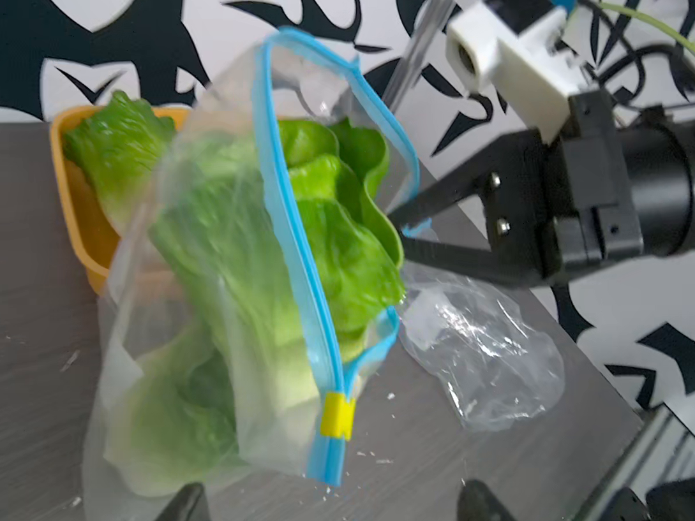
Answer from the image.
The depth of the point at (x=39, y=254) exceeds that of the yellow slider seen at (x=339, y=417) by 11.5 inches.
Between the point at (x=516, y=457) and the point at (x=549, y=99), the one that comes first in depth is the point at (x=549, y=99).
The distance from the camera to the point at (x=621, y=250) comes out to 6.4 inches.
The distance between the lens and the point at (x=250, y=302) is 6.1 inches.
Measured from the camera, the point at (x=622, y=161) is 6.4 inches away.
The camera is separated from the point at (x=675, y=138) by 7.3 inches.
